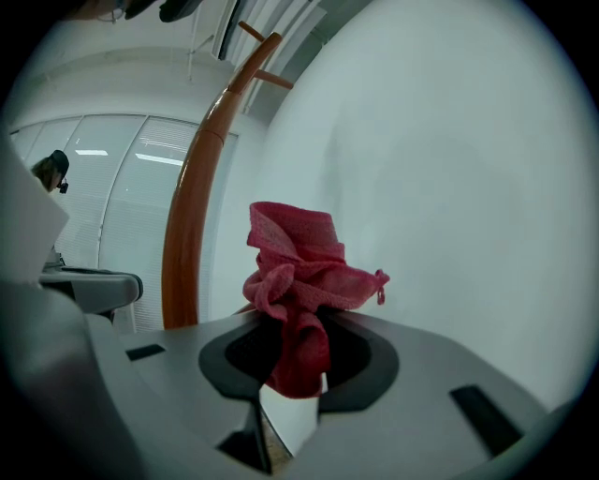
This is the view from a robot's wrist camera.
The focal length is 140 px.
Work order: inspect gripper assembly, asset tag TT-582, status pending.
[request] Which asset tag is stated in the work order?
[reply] The asset tag stated in the work order is TT-582.
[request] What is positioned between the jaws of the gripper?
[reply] A piece of red cloth is held between the jaws of the gripper.
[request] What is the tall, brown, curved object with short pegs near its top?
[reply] A wooden coat stand.
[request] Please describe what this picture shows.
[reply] A gripper holds a crumpled red cloth in a white-walled room, with a brown wooden coat stand behind it and a person wearing a dark cap partly visible at the left.
[request] The pole @ (192, 215) is how far from the camera? Reply in plain English.
[reply] Looks like 0.092 m.
